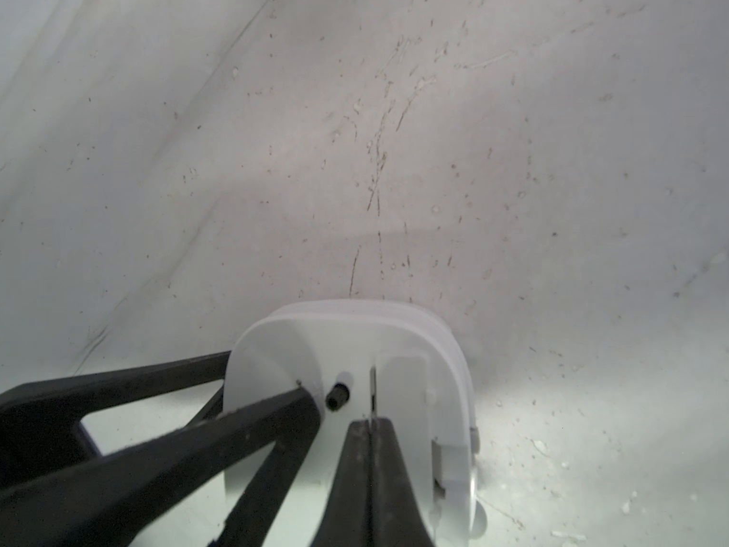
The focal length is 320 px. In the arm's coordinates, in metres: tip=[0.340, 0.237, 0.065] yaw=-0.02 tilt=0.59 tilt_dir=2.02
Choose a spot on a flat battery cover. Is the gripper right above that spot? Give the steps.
Flat battery cover: pixel (403, 386)
Spot straight below the gripper: (401, 384)
Gap right in the image: about 0.008 m
Gap up in the image: about 0.012 m
Image right, in the arm's axes = (cos(yaw), sin(yaw)) = (cos(-0.02), sin(-0.02)) = (1.000, -0.020)
Image up, in the arm's axes = (-sin(yaw), cos(yaw)) = (0.020, 1.000)
Move = gap right * image right + gap up * image up = 0.008 * (1.000, -0.020) + 0.012 * (0.020, 1.000) = (0.008, 0.012) m
Goal = tip + move = (0.340, 0.237) + (0.008, 0.012) = (0.348, 0.249) m
Distance to move = sqrt(0.008^2 + 0.012^2) = 0.014 m
Lined up (within 0.02 m)? 0.014 < 0.02, so yes
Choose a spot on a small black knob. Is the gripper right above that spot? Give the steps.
Small black knob: pixel (336, 396)
Spot straight below the gripper: (401, 384)
Gap right in the image: about -0.012 m
Gap up in the image: about 0.009 m (measured parallel to the ground, though from here the point appears below the landing spot)
Image right, in the arm's axes = (cos(yaw), sin(yaw)) = (cos(-0.02), sin(-0.02)) = (1.000, -0.020)
Image up, in the arm's axes = (-sin(yaw), cos(yaw)) = (0.020, 1.000)
Move = gap right * image right + gap up * image up = -0.012 * (1.000, -0.020) + 0.009 * (0.020, 1.000) = (-0.012, 0.009) m
Goal = tip + move = (0.340, 0.237) + (-0.012, 0.009) = (0.328, 0.246) m
Distance to move = sqrt((-0.012)^2 + 0.009^2) = 0.015 m
Lined up (within 0.02 m)? 0.015 < 0.02, so yes
